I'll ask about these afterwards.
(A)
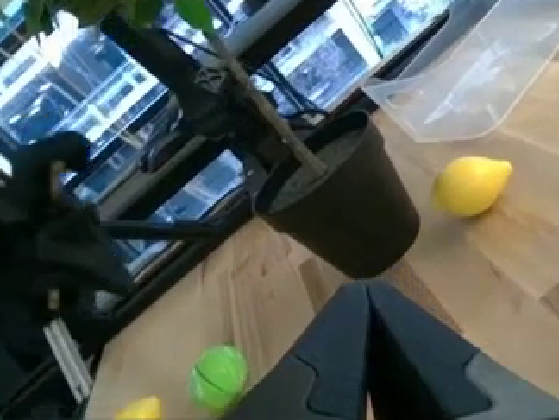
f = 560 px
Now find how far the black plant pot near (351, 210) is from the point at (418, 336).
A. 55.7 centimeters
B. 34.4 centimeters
B. 34.4 centimeters
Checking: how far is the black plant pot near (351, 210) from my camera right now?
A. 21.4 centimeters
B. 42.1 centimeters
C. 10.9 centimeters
B. 42.1 centimeters
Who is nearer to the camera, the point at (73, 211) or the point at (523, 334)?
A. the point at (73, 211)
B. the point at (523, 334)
B. the point at (523, 334)
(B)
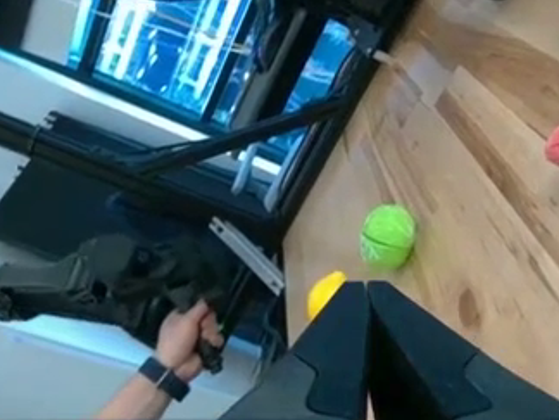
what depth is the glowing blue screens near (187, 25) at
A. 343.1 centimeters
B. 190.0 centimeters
A. 343.1 centimeters
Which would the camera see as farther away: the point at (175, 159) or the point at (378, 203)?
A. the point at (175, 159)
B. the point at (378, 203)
A. the point at (175, 159)
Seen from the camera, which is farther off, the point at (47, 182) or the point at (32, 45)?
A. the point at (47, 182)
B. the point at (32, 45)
B. the point at (32, 45)
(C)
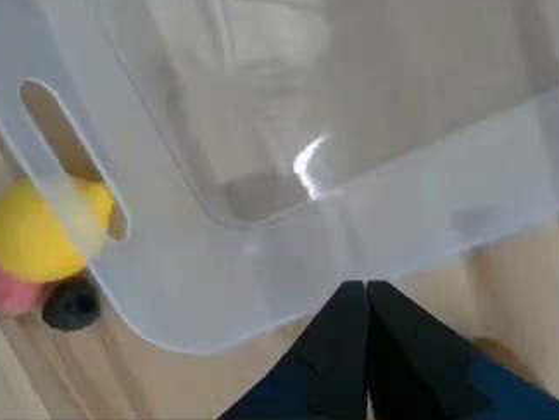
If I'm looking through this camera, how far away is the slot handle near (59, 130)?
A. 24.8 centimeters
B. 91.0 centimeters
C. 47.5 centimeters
A. 24.8 centimeters
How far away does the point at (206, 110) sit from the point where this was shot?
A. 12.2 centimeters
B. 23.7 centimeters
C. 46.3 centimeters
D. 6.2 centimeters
B. 23.7 centimeters
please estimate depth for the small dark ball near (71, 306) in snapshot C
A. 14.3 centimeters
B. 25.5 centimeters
B. 25.5 centimeters
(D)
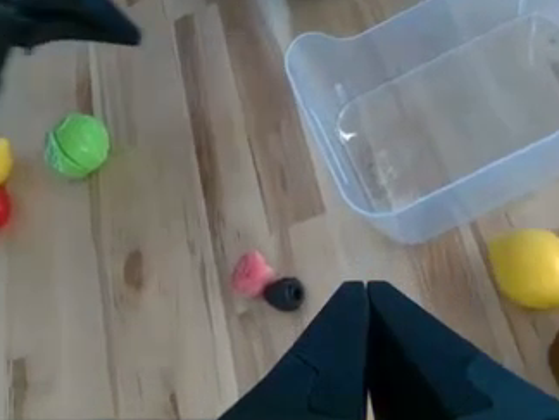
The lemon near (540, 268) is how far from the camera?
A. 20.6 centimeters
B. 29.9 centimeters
B. 29.9 centimeters
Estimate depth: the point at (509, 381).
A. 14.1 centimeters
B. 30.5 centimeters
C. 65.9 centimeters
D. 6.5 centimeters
D. 6.5 centimeters
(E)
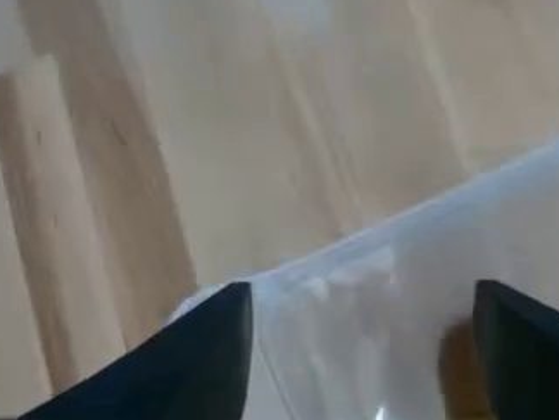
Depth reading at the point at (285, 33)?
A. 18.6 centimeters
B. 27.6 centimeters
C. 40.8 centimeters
B. 27.6 centimeters
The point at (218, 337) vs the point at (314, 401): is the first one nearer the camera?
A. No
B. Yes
B. Yes
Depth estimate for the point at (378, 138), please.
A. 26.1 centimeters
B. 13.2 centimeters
A. 26.1 centimeters
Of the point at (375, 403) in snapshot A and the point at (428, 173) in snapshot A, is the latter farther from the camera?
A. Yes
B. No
A. Yes
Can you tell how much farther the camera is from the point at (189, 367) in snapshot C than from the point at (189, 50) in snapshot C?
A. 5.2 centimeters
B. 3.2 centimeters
A. 5.2 centimeters
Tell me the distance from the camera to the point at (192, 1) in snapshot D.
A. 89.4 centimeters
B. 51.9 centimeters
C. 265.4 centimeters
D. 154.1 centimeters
B. 51.9 centimeters
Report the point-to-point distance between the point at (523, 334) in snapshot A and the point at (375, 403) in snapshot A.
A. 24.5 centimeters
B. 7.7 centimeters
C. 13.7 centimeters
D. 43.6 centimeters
A. 24.5 centimeters
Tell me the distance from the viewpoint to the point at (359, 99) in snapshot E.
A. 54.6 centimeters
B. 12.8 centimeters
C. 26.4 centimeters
C. 26.4 centimeters
